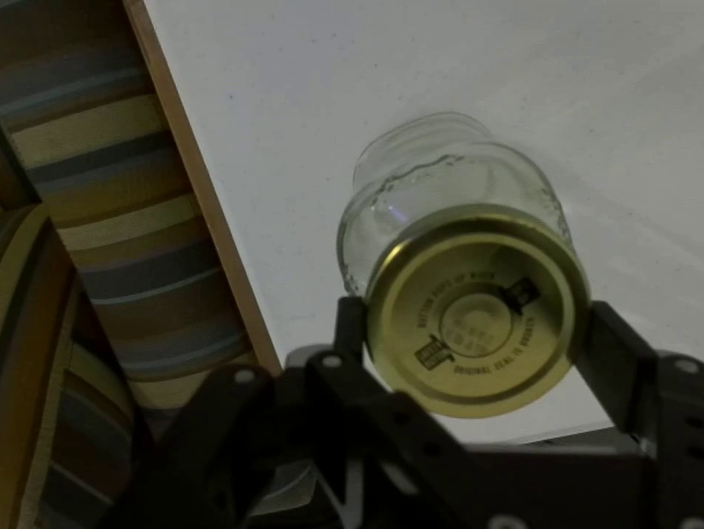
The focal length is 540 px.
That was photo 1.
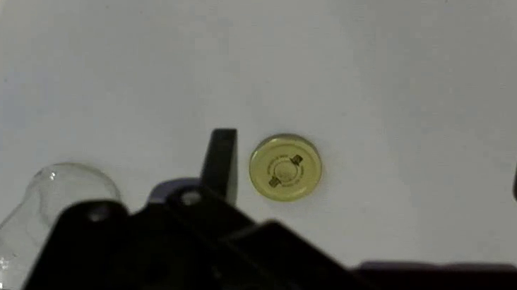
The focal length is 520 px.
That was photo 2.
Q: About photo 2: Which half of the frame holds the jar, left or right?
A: left
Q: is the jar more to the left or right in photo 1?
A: right
